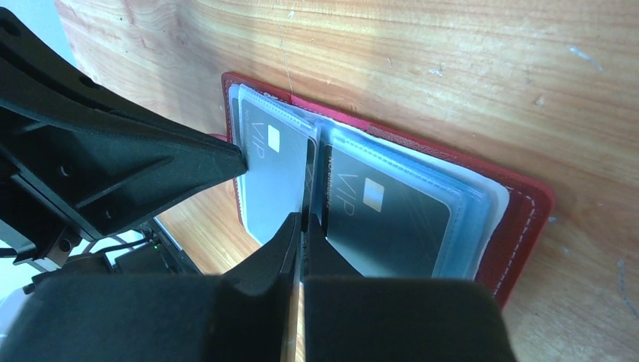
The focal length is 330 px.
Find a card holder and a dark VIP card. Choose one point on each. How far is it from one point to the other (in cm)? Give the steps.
Card holder: pixel (518, 230), depth ≈ 8.8 cm
Dark VIP card: pixel (384, 222), depth ≈ 11.4 cm
Difference across the image ≈ 3.1 cm
Depth difference = 11.4 - 8.8 = 2.6 cm
Distance = √(difference across the image² + depth difference²) = √(3.1² + 2.6²) = 4.0 cm
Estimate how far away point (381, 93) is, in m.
0.11
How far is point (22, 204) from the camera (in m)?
0.14
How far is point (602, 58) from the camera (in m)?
0.07
